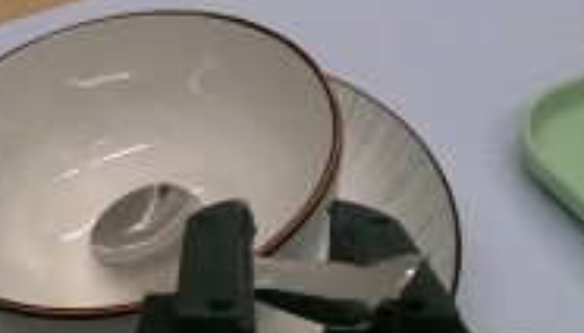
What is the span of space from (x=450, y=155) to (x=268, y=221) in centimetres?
10.5

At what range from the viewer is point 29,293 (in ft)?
0.59

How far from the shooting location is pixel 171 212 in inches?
8.07

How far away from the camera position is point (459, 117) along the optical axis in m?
0.28

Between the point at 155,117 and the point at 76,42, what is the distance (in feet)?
0.11

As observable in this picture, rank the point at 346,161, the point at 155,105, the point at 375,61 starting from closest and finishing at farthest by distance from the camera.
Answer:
the point at 155,105 → the point at 346,161 → the point at 375,61

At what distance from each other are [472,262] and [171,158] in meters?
0.10

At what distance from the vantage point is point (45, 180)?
202 mm

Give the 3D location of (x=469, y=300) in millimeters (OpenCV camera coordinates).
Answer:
(55, 42, 218)

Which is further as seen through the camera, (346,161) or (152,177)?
(346,161)

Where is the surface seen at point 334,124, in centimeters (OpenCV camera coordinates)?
(1.0, -1.0, 17.1)

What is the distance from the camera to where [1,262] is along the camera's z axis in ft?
0.59

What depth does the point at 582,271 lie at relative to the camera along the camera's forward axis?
226 millimetres

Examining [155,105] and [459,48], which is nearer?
[155,105]

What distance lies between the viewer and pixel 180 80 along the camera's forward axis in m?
0.21

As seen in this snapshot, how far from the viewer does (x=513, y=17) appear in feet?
1.10

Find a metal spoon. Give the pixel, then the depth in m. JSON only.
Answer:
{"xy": [142, 221], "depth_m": 0.204}

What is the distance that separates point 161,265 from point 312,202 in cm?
7.0
